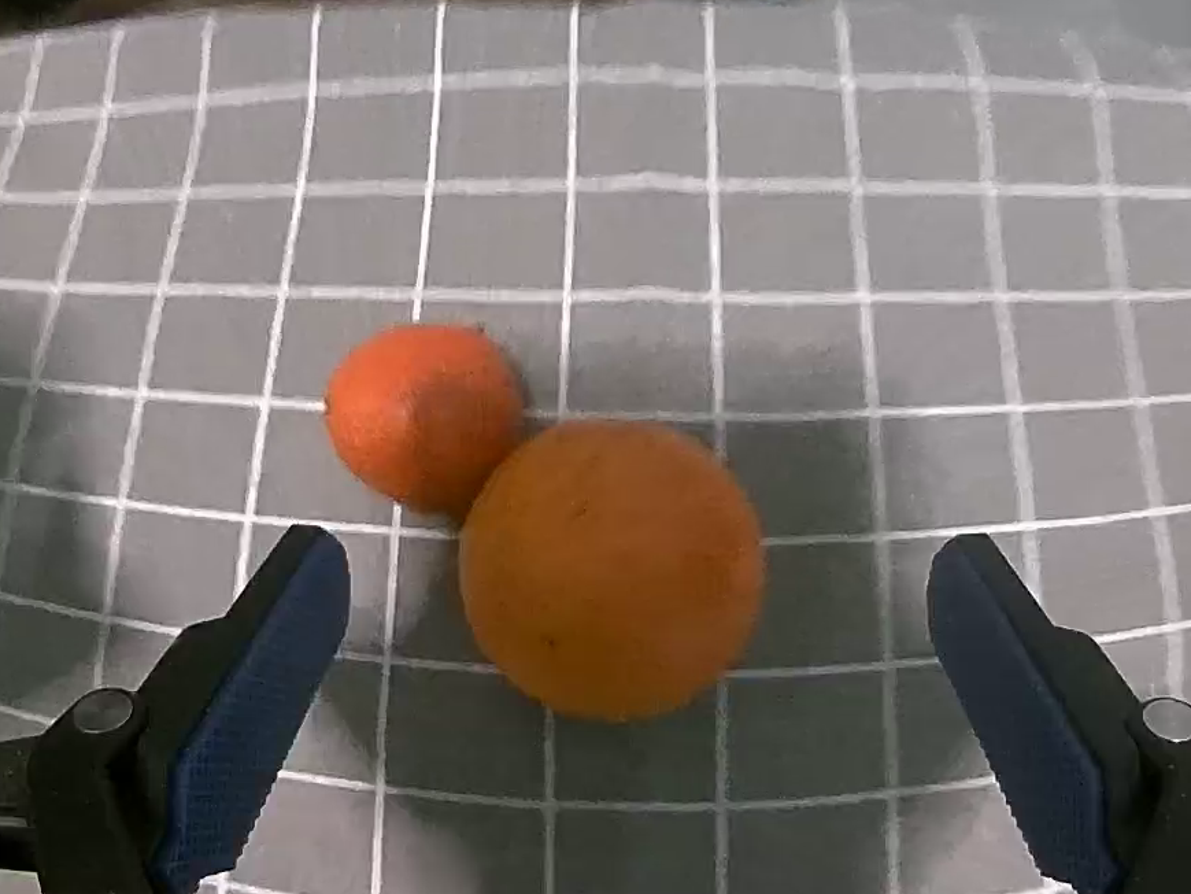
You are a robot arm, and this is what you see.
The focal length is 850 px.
How wide is the orange at (606, 550) where the fingers would close on it in mm?
The true width of the orange at (606, 550) is 59 millimetres.
